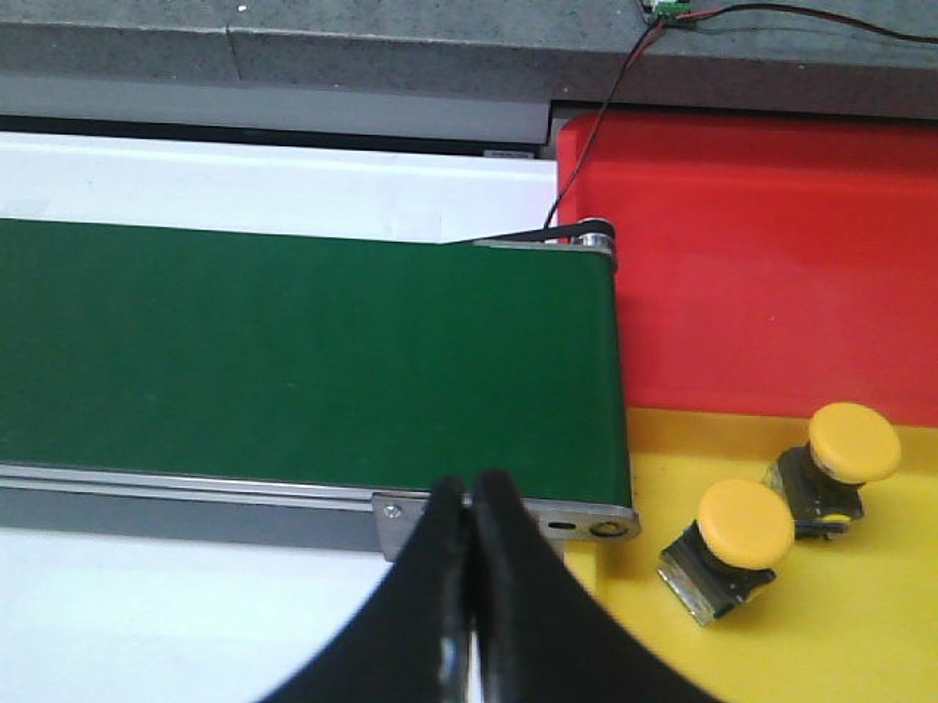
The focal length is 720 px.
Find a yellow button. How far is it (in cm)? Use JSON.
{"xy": [743, 520], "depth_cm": 29.2}
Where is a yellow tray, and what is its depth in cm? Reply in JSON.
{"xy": [844, 626], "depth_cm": 33.9}
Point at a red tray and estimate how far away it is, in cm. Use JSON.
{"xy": [777, 281], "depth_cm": 47.7}
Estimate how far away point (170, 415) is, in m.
0.333
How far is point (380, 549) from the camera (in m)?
0.363
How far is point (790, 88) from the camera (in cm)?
48.3
